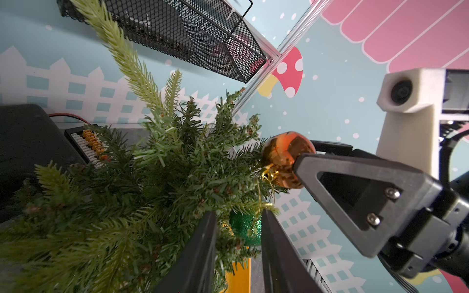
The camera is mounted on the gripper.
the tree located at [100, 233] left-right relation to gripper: left
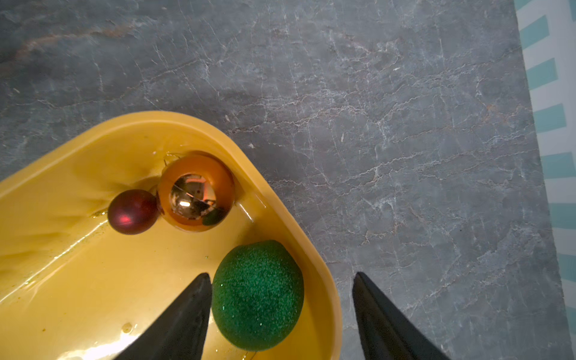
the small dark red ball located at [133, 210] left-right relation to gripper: left
